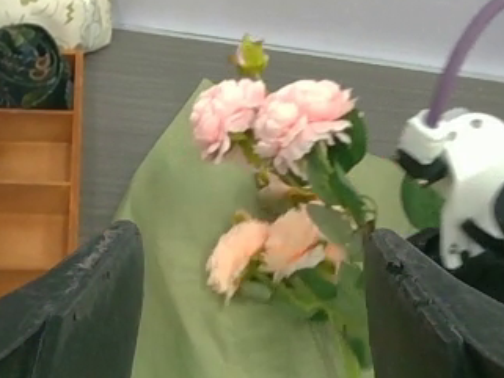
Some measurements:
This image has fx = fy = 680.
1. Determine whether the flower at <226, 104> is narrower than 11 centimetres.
yes
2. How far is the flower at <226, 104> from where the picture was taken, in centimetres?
roughly 47.2 centimetres
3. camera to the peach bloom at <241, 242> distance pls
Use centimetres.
roughly 57.9 centimetres
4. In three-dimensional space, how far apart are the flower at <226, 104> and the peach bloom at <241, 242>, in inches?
roughly 6.0 inches
